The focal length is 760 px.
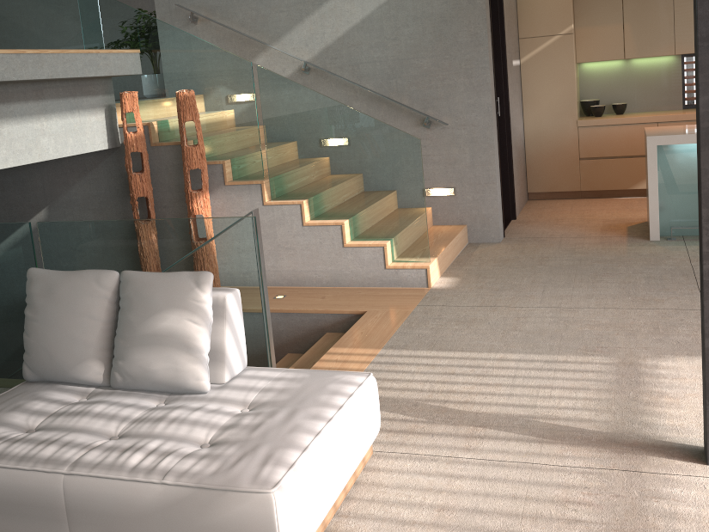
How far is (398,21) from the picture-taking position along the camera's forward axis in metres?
6.66

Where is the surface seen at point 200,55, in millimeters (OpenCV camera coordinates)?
(-1227, -1674, 5950)

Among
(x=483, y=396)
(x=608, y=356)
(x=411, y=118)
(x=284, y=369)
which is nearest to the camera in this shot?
(x=284, y=369)

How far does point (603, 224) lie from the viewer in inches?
284

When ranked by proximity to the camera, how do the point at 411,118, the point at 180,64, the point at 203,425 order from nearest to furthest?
the point at 203,425, the point at 180,64, the point at 411,118

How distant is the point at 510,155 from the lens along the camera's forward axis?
7.62m

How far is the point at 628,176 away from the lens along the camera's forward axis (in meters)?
8.29

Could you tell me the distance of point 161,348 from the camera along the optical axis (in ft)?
10.5

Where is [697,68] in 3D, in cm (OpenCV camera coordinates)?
(125, -71, 266)

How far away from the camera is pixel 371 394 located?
3222mm

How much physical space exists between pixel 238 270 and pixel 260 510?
5.35ft

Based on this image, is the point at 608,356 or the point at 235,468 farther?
the point at 608,356

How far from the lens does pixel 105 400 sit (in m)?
3.20

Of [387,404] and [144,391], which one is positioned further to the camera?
[387,404]

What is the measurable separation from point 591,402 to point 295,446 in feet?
5.42

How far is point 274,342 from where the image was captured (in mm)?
5663

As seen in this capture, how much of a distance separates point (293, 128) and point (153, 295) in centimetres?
289

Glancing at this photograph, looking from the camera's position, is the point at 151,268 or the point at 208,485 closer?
the point at 208,485

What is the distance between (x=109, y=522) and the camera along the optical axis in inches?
104

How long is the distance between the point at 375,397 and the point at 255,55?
15.9 feet

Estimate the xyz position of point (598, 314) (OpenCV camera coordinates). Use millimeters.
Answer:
(1544, 302, 4815)

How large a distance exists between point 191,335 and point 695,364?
8.38ft

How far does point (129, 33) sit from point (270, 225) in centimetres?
197
